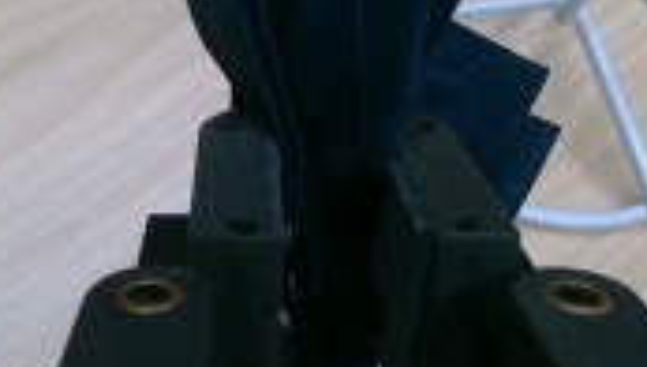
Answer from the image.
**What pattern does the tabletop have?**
It has a pale, light-brown wood grain pattern.

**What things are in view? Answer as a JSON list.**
["dark blue cloth", "black gripper jaws", "white rod frame", "light wood surface"]

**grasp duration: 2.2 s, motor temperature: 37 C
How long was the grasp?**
2.2 s

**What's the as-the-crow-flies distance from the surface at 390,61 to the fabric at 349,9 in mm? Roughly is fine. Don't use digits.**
eight millimetres

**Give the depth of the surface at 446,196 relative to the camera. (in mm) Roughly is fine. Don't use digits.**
ninety-one millimetres

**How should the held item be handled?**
Keep a firm grip on the soft, folded material and move it slowly so it doesn't slip or snag.

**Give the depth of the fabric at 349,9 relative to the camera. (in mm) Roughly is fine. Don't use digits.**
ninety-nine millimetres

